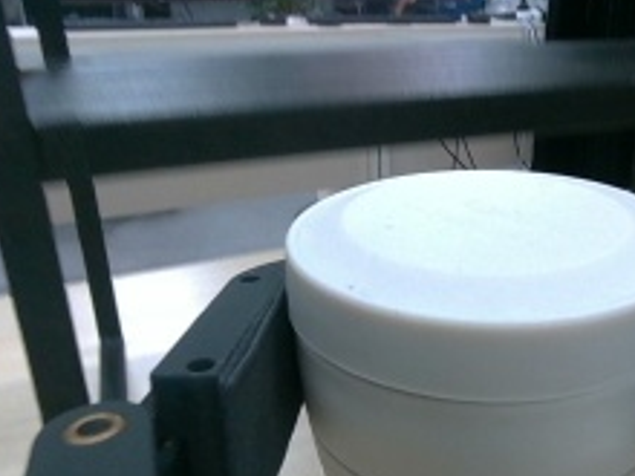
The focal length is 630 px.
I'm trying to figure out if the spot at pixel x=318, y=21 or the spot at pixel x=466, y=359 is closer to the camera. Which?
Comparing the spot at pixel x=318, y=21 and the spot at pixel x=466, y=359, the smaller distance from the camera belongs to the spot at pixel x=466, y=359.

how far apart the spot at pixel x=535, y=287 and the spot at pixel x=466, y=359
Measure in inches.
The segment joining the spot at pixel x=535, y=287 and the spot at pixel x=466, y=359 has a length of 0.4 in.

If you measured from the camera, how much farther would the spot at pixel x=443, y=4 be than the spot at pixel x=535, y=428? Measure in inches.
Behind the spot at pixel x=535, y=428, at a greater camera distance, sits the spot at pixel x=443, y=4, by 78.2 in.

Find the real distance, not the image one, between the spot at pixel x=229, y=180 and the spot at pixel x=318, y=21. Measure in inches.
As the crow flies, the spot at pixel x=229, y=180 to the spot at pixel x=318, y=21 is 20.5 in.

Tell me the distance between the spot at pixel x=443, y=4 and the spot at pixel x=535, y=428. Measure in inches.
A straight line from the spot at pixel x=443, y=4 to the spot at pixel x=535, y=428 would be 85.7 in long.

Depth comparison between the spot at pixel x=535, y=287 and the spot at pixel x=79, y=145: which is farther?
When the spot at pixel x=535, y=287 and the spot at pixel x=79, y=145 are compared by camera distance, the farther is the spot at pixel x=79, y=145.

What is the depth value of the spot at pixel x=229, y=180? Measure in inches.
In this image, the depth of the spot at pixel x=229, y=180 is roughly 56.9 in.

